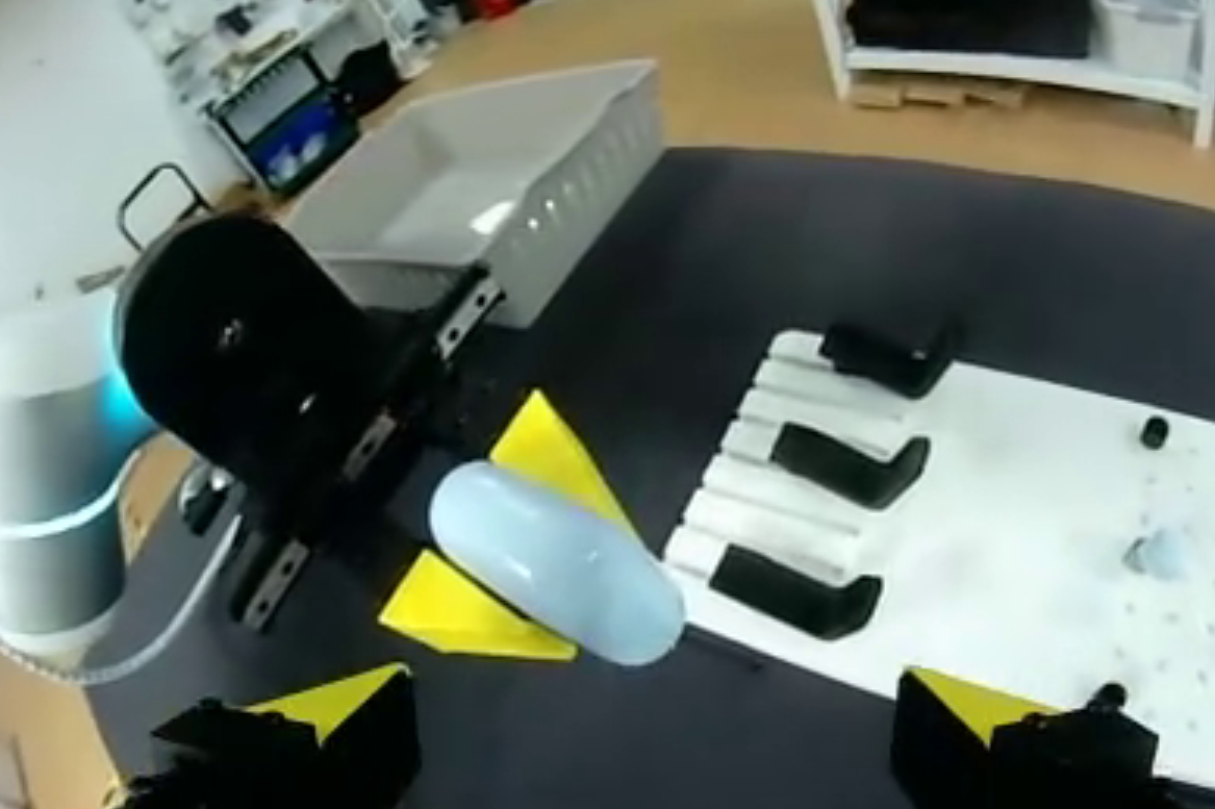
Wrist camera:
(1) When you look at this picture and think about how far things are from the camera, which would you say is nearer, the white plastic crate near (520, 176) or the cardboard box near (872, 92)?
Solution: white plastic crate
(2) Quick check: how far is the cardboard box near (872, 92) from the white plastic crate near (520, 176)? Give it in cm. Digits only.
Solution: 162
